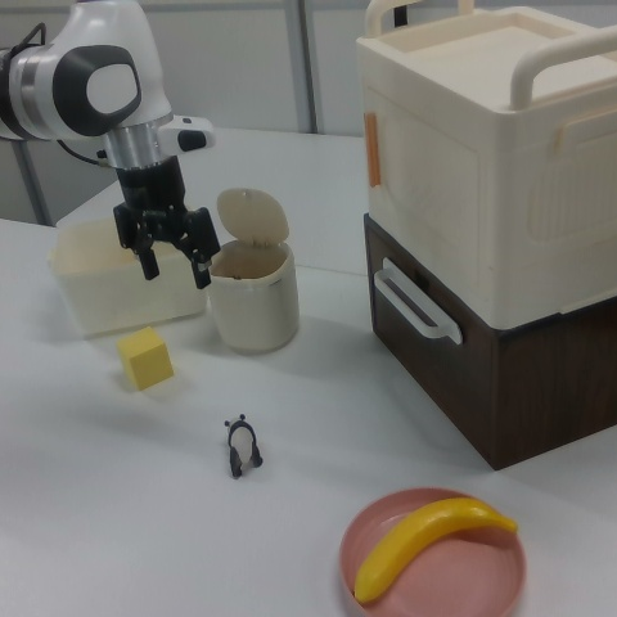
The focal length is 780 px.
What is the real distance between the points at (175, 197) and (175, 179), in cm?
2.1
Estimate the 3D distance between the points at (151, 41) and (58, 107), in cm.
15.0
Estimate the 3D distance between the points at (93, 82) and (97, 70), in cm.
1.3
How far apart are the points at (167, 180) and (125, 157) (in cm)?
5.7
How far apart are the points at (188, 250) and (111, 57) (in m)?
0.246
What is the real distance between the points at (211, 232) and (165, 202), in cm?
6.5
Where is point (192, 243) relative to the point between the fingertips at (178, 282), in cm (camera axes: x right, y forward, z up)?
2.4, -4.4, 4.6
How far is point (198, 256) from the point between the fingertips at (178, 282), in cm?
7.3
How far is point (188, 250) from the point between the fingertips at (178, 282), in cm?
7.4
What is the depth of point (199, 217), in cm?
92.4
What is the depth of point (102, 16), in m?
0.812
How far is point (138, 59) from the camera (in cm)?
84.4
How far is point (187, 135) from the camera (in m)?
0.895
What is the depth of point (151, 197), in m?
0.915
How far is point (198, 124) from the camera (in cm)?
90.2
